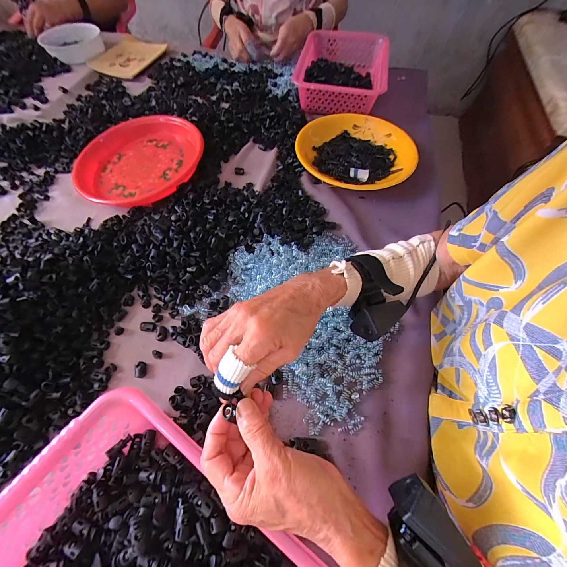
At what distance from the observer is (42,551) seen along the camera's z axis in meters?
0.257

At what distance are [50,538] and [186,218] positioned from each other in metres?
0.409

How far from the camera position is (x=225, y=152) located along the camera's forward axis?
22.65 inches

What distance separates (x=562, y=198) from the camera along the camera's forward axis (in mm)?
184

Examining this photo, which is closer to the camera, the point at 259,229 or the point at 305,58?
the point at 259,229

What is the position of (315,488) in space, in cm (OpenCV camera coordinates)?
(2.3, 14.8, 19.0)

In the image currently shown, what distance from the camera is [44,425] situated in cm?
31.6

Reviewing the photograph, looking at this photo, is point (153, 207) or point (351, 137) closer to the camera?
point (153, 207)

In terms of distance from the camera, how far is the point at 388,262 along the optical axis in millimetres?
304

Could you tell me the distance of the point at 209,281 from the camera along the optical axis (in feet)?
1.360

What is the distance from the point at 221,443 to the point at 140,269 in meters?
0.310

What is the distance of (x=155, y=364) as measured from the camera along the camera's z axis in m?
0.367

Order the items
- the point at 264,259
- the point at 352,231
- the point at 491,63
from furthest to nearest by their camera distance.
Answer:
the point at 491,63 → the point at 352,231 → the point at 264,259

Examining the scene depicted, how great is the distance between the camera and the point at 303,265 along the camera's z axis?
1.353 ft

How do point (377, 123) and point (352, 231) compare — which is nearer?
point (352, 231)

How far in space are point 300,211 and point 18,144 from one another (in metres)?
0.618

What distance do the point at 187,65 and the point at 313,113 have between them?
393 millimetres

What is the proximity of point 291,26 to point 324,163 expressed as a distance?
0.483m

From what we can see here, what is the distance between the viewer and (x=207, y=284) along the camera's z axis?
0.413m

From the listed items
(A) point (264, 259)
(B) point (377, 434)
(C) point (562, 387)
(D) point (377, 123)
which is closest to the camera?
(C) point (562, 387)

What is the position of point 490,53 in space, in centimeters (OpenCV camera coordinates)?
(99.5, -110.3, 126.9)

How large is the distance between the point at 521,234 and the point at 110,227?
1.860ft

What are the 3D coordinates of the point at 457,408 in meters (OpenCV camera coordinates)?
(0.195, 0.140, 0.296)
